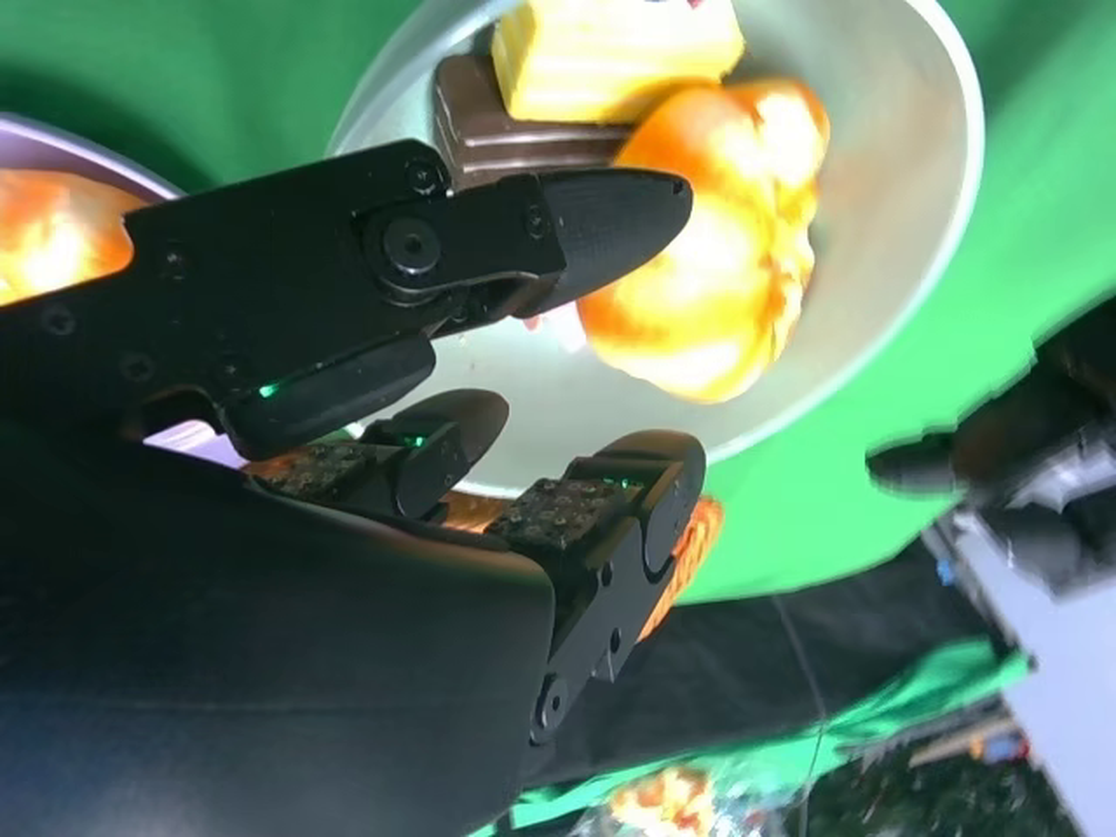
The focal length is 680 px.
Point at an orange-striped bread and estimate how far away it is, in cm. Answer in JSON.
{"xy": [715, 262], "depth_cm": 20.3}
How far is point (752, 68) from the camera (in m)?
0.226
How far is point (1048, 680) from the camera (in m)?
2.276
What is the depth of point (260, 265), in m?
0.073
